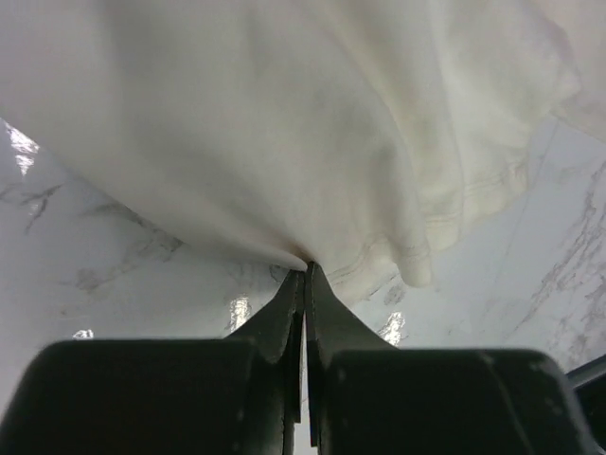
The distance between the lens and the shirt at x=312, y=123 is 124 millimetres.
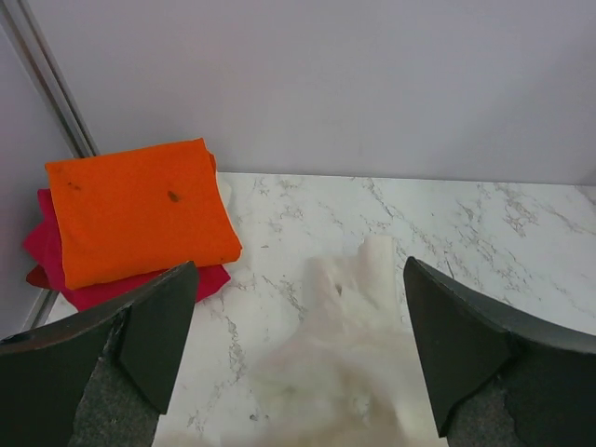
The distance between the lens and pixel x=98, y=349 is 78 millimetres.
